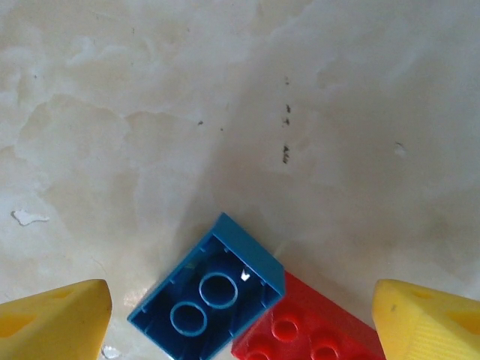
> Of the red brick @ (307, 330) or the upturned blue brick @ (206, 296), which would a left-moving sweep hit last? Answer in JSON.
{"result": "the upturned blue brick"}
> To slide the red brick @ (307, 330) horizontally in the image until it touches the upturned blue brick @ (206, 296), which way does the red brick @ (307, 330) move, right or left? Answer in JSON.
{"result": "left"}
